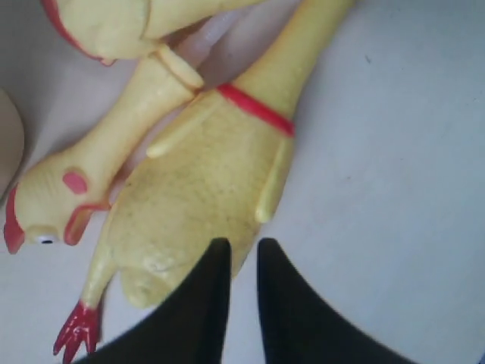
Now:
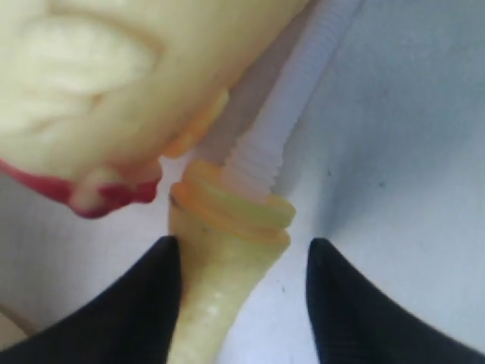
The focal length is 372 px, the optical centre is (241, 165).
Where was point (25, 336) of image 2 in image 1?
[21, 112]
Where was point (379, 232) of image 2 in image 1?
hidden
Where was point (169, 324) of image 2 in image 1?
on the gripper
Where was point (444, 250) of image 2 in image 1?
hidden
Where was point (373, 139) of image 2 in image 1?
[234, 40]
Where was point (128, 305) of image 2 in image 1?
on the gripper
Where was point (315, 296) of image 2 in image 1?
on the gripper
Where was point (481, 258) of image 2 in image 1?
hidden
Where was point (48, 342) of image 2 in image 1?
on the gripper
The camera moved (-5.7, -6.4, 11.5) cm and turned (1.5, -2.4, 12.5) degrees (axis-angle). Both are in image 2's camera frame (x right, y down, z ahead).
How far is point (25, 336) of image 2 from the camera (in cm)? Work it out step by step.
In image 1: (21, 112)
Lens distortion: small
Without the rotation = (21, 112) rotated by (-1.5, 2.4, -12.5) degrees = (37, 169)
Parallax in y = 169 - 336 = -167 px
Pixels from centre = 169 - 165 = 4 px
Depth = (focal length × move down - pixels from centre × move ahead) / parallax = (372 × (-6.4) - 4 × 11.5) / (-167) = (-2380.8 - 46) / (-167) = -2426.8 / (-167) = 14.5 cm
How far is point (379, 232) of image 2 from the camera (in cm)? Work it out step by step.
In image 1: hidden, so can't triangulate
Depth by eye ≈ 13.6 cm
